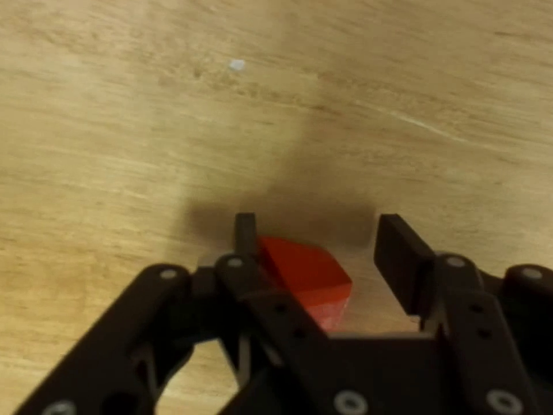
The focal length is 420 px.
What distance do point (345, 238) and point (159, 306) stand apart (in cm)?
9.7

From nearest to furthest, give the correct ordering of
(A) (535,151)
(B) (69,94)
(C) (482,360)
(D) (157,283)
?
(C) (482,360) → (D) (157,283) → (B) (69,94) → (A) (535,151)

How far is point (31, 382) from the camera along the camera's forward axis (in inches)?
7.92

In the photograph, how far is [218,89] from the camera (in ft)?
0.492

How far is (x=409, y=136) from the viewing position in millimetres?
162

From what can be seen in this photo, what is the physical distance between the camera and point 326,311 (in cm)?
15.9

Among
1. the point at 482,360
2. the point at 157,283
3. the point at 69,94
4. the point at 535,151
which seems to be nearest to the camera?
the point at 482,360

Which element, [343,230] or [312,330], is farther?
[343,230]

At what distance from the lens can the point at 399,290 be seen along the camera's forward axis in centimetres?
15.0

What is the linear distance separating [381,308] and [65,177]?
0.145m

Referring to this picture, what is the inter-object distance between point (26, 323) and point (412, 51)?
197 millimetres

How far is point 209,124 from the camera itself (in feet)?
0.508

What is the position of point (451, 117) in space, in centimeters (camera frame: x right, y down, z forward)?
(6.4, -3.3, 16.0)

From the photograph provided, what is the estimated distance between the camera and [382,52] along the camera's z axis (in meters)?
0.149

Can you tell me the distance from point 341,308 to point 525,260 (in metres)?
0.085

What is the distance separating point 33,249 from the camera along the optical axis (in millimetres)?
171

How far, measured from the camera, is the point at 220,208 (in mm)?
169

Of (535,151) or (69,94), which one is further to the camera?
(535,151)

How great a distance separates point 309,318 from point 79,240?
0.119m

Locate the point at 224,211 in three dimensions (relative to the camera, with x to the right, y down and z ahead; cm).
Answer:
(-2.1, 0.2, 17.0)

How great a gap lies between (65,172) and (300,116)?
92 millimetres

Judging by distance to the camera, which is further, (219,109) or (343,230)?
(343,230)

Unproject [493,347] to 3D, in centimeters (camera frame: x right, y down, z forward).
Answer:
(4.2, 2.7, 8.5)
